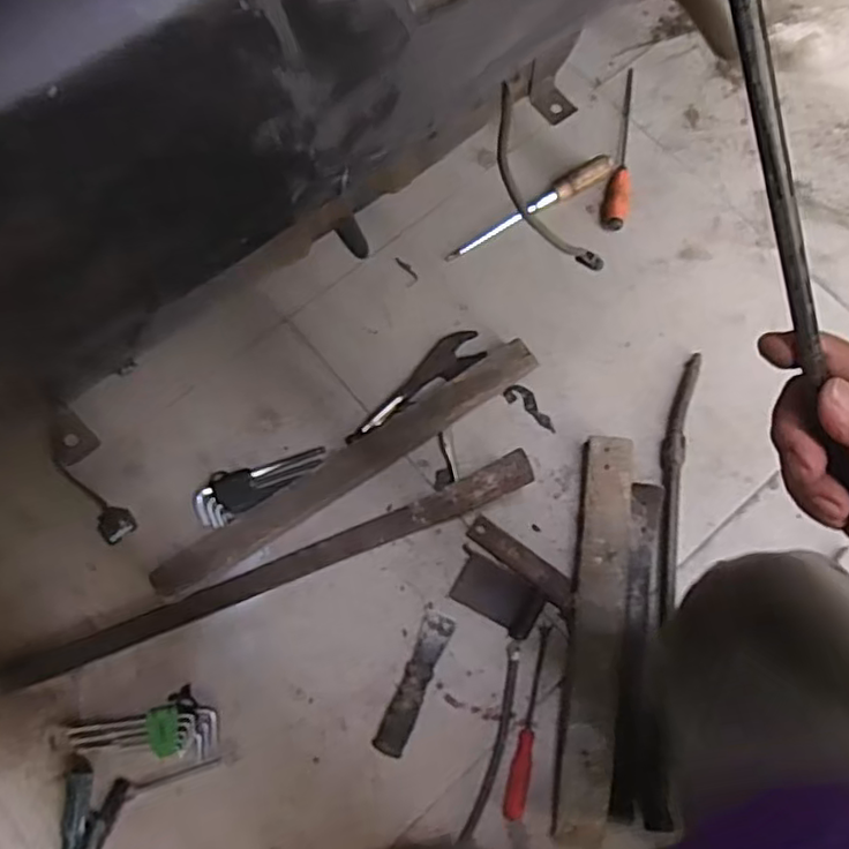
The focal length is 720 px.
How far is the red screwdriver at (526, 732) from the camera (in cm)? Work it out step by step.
Edge pixels: (544, 625), (511, 821)
True size across the view: about 23.0 cm
Size in pixels = sqrt((544 - 511)^2 + (821 - 625)^2) = 199 px
Depth = focal length * true size / size in pixels = 720 * 23.0 / 199 = 83.2 cm
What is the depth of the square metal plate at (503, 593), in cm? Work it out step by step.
Edge pixels: (459, 571), (535, 621)
True size across the view: about 11.2 cm
Size in pixels = sqrt((535 - 459)^2 + (621 - 571)^2) = 91 px
Depth = focal length * true size / size in pixels = 720 * 11.2 / 91 = 88.6 cm
